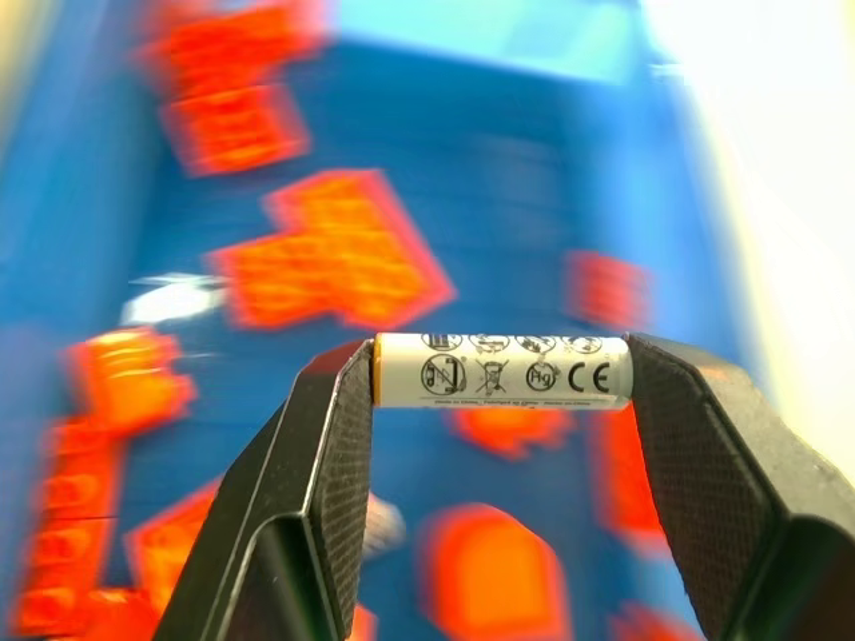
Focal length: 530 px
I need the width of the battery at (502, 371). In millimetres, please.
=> ~13 millimetres
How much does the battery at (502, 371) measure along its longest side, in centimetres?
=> ~4.8 centimetres
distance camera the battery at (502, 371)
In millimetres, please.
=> ~95 millimetres
